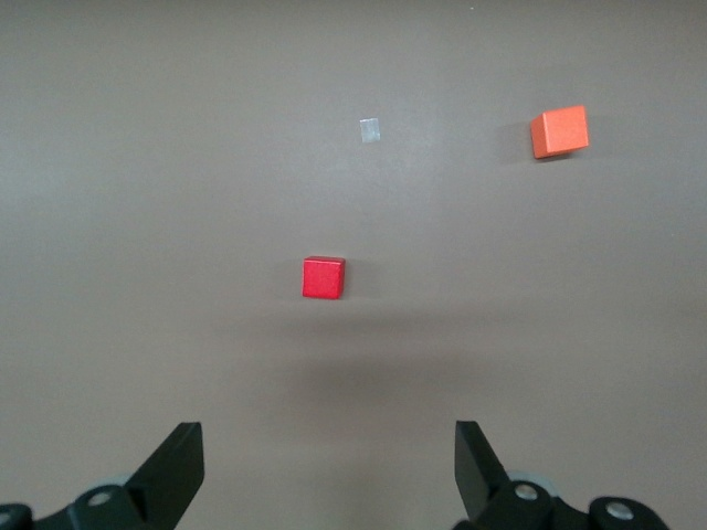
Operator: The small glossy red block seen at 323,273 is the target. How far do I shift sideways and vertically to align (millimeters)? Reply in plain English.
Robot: Move 33 mm to the left and 24 mm up.
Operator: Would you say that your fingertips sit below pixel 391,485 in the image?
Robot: No.
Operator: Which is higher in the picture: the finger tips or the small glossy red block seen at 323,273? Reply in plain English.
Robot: The small glossy red block seen at 323,273 is higher in the picture.
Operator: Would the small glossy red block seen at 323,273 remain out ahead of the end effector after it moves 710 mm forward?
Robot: no
